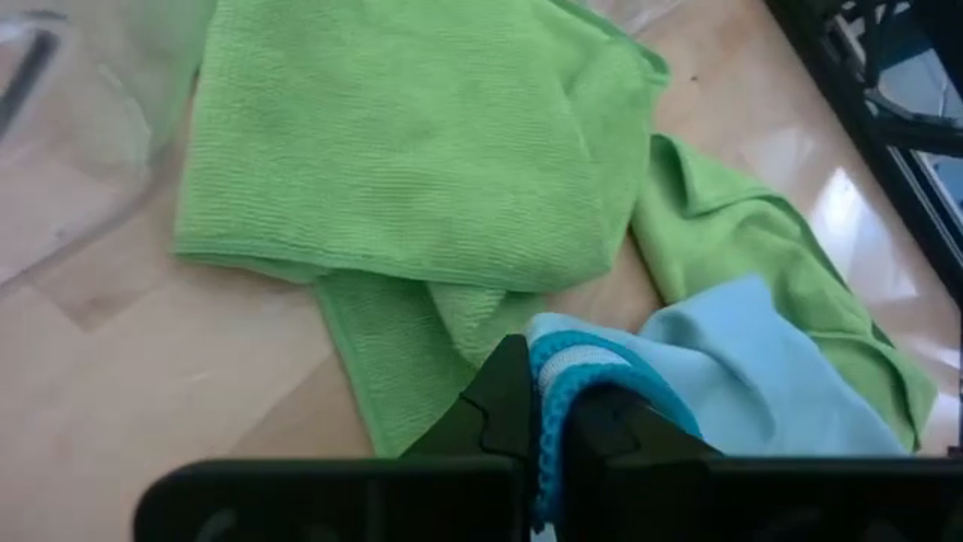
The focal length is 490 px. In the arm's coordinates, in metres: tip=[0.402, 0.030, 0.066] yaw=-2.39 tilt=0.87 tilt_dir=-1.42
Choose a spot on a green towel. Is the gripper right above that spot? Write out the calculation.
Green towel: pixel (416, 179)
Going straight down, the gripper lands at: (411, 387)
Error right in the image ~ -0.015 m
Error up in the image ~ 0.059 m
Image right, in the arm's axes = (cos(yaw), sin(yaw)) = (cos(-2.39), sin(-2.39)) = (-0.731, -0.683)
Image up, in the arm's axes = (-sin(yaw), cos(yaw)) = (0.683, -0.731)
Move = error right * image right + error up * image up = -0.015 * (-0.731, -0.683) + 0.059 * (0.683, -0.731) = (0.051, -0.033) m
New position = tip + move = (0.402, 0.030) + (0.051, -0.033) = (0.453, -0.003) m
Length of the move = sqrt(0.051**2 + (-0.033)**2) = 0.061 m
Lined up (within 0.02 m)? 0.061 >= 0.02, so no
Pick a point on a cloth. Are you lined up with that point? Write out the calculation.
Cloth: pixel (713, 359)
Going straight down, the gripper lands at: (411, 387)
Error right in the image ~ 0.114 m
Error up in the image ~ 0.015 m
Image right, in the arm's axes = (cos(yaw), sin(yaw)) = (cos(-2.39), sin(-2.39)) = (-0.731, -0.683)
Image up, in the arm's axes = (-sin(yaw), cos(yaw)) = (0.683, -0.731)
Move = error right * image right + error up * image up = 0.114 * (-0.731, -0.683) + 0.015 * (0.683, -0.731) = (-0.073, -0.089) m
New position = tip + move = (0.402, 0.030) + (-0.073, -0.089) = (0.329, -0.059) m
Length of the move = sqrt((-0.073)**2 + (-0.089)**2) = 0.115 m
Lined up (within 0.02 m)? 0.115 >= 0.02, so no
